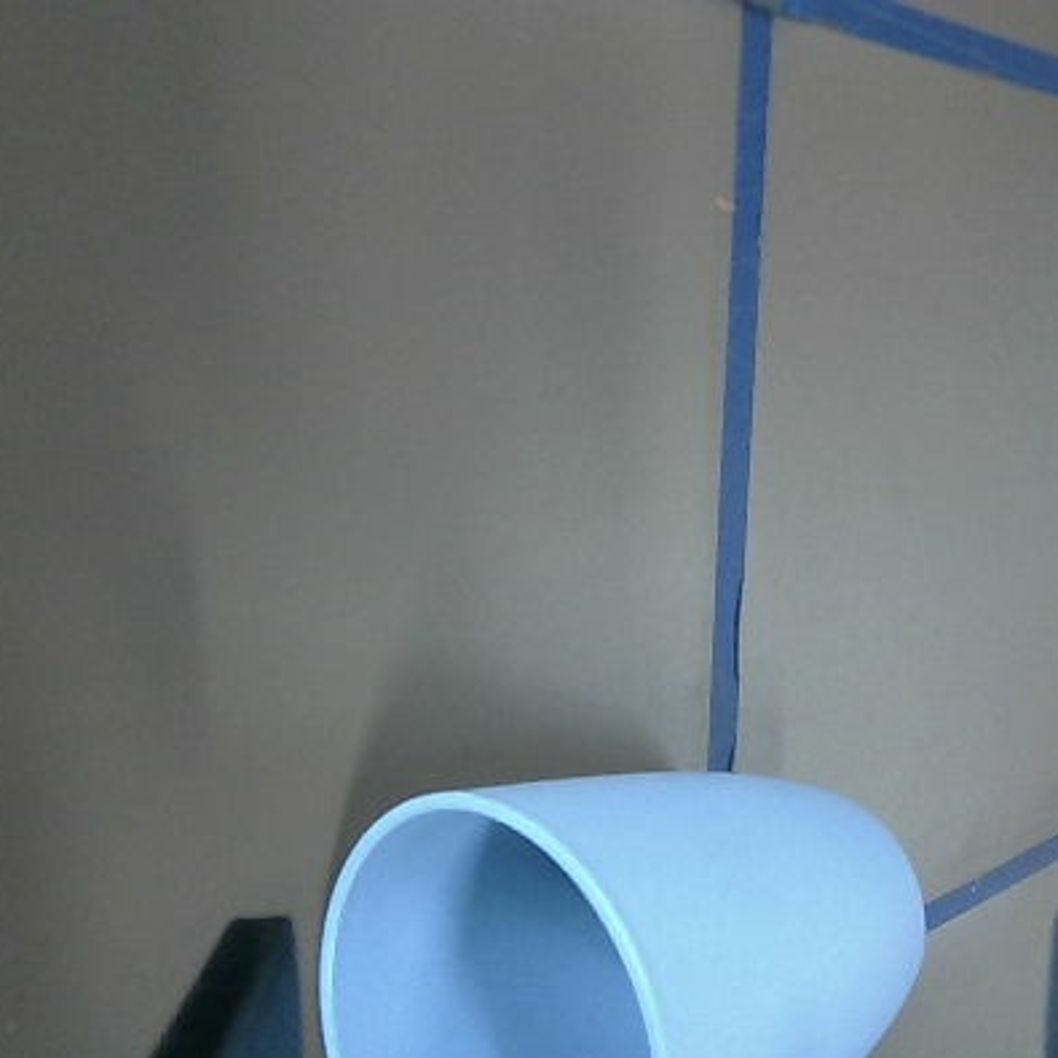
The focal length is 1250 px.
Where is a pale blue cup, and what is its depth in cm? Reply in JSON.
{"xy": [526, 1016], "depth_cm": 24.7}
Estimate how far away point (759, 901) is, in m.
0.203
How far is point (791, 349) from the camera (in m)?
0.284
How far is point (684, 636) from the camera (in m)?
0.278
